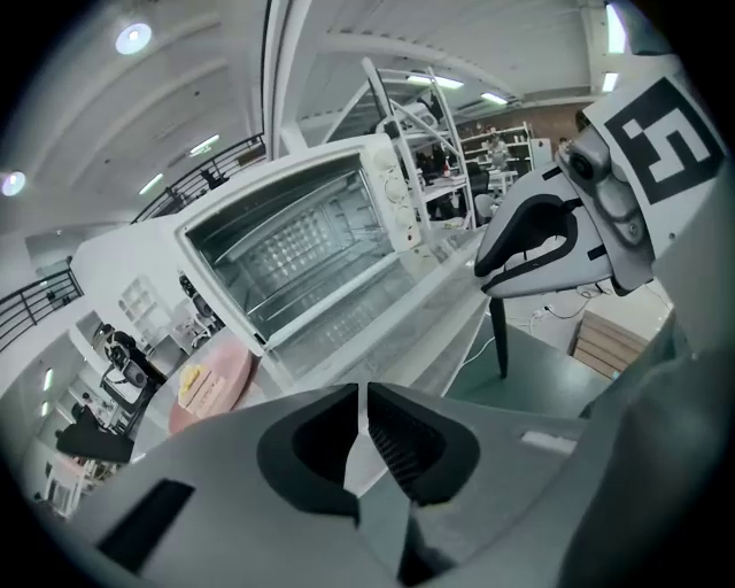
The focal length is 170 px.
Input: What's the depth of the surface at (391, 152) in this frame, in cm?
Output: The surface at (391, 152) sits about 28.1 centimetres away.
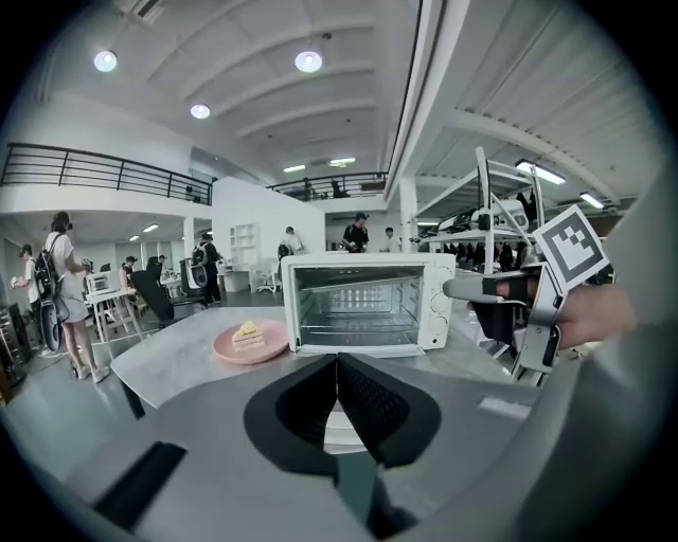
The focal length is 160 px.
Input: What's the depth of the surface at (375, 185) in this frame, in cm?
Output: The surface at (375, 185) sits about 481.1 centimetres away.
